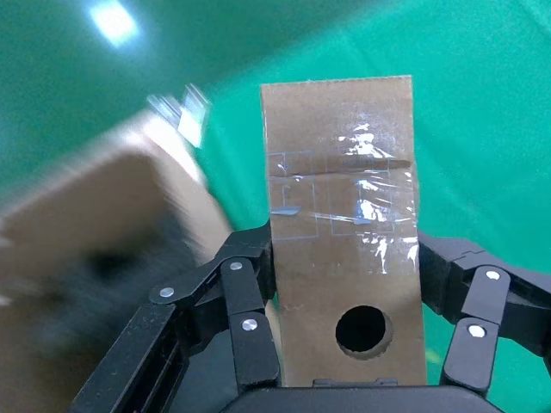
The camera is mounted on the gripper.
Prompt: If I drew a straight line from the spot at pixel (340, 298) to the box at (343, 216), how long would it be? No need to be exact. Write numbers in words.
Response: one inch

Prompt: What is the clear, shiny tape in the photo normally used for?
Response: It is normally used to seal or hold things such as cardboard together.

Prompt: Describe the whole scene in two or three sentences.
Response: A black gripper is around a brown cardboard piece that has clear shiny tape across it and a round dark hole. Behind it is a smooth green surface with a bright light reflection in one corner. On the left there is a blurry brown cardboard object with a dark area in it.

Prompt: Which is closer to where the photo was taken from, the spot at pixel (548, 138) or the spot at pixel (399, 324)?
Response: the spot at pixel (399, 324)

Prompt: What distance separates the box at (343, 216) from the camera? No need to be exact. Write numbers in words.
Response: five inches

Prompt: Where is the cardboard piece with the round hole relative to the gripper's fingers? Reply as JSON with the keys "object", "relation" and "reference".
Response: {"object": "cardboard piece with the round hole", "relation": "between", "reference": "gripper fingers"}

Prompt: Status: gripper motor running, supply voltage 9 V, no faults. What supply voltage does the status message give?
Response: 9 V

